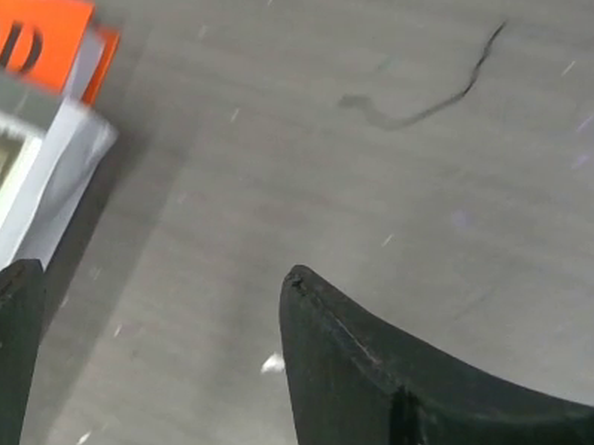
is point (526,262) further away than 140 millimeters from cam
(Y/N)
Y
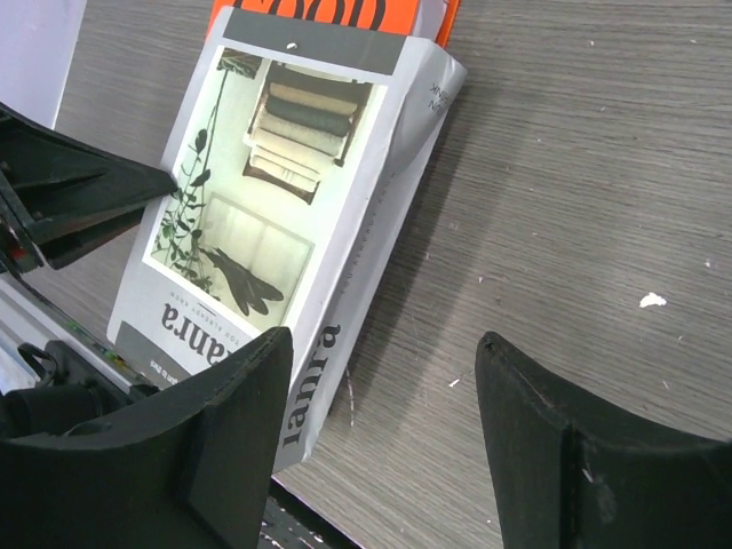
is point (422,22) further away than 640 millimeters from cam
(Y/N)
N
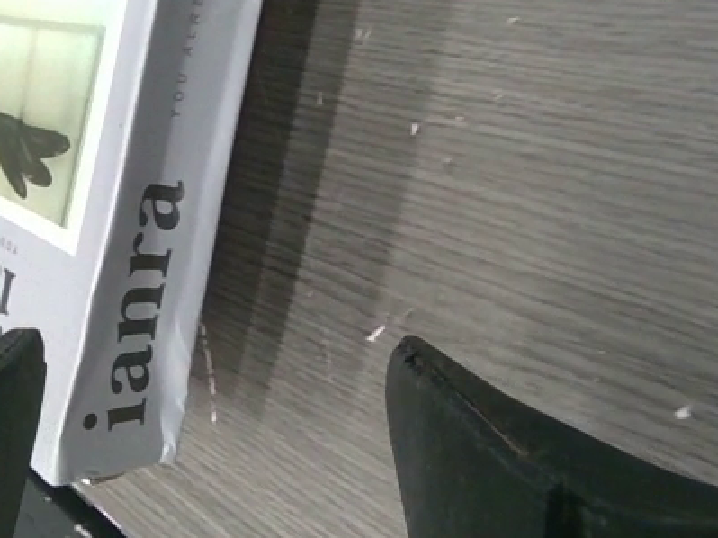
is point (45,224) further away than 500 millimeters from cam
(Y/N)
N
